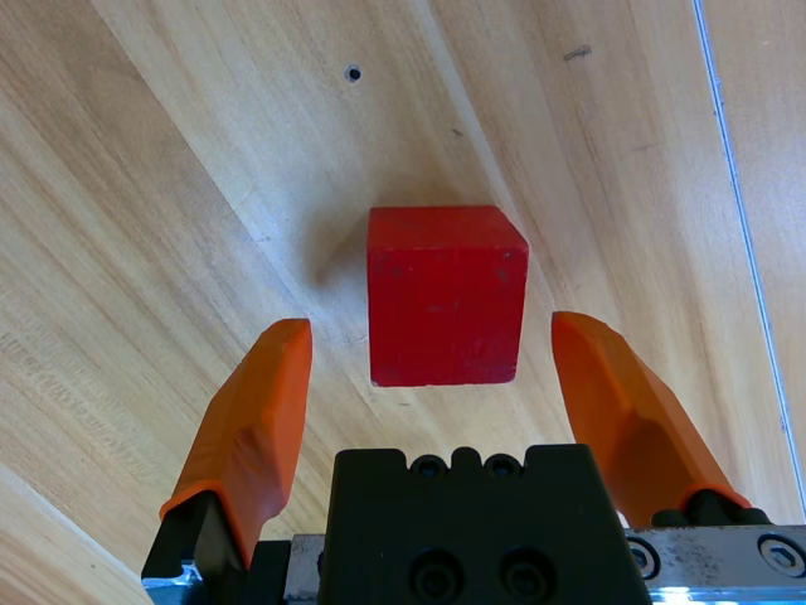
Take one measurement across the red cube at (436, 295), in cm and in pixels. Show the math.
True size ≈ 3.9 cm
Edges: (368, 297), (524, 294)
Size in pixels = √((524 − 368)² + (297 − 294)²) = 156 px
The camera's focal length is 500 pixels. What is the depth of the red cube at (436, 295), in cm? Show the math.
Depth = focal length × true size ÷ size in pixels = 500 × 3.9 ÷ 156 = 12.5 cm
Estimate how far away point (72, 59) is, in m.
0.133
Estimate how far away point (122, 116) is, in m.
0.140
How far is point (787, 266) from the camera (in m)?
0.169
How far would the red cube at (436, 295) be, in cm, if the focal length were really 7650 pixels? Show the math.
Depth = focal length × true size ÷ size in pixels = 7650 × 3.9 ÷ 156 = 191.2 cm
